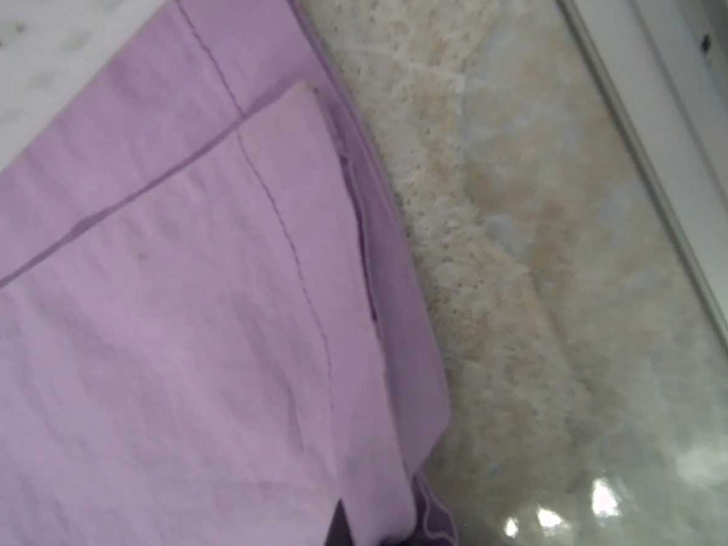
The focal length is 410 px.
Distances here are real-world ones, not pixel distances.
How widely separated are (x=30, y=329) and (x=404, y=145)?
10.5cm

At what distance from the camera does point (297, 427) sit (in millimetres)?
96

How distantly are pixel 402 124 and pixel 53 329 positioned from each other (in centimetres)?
9.9

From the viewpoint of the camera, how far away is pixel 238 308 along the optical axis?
0.095 meters

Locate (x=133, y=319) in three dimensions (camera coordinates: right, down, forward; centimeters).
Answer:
(-5.6, 1.1, 10.2)

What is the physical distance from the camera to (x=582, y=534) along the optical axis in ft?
0.282

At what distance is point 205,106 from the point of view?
8.9cm

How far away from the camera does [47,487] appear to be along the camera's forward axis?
0.117m

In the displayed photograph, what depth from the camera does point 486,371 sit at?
0.086m

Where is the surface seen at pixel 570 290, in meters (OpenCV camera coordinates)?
(0.041, 0.003, 0.080)

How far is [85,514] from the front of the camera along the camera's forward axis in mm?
115

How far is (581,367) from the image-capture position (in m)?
0.082

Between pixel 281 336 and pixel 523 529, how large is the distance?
0.067 metres

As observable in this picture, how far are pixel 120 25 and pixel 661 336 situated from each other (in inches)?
4.59

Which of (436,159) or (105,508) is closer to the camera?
(436,159)

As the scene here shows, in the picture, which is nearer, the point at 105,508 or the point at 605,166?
the point at 605,166

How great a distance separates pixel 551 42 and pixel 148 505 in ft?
0.448

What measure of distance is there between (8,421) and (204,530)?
63 mm

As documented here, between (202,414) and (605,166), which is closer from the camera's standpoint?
(605,166)

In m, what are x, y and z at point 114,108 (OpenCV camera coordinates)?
(-0.054, -0.033, 0.093)

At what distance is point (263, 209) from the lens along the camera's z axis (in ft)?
0.293
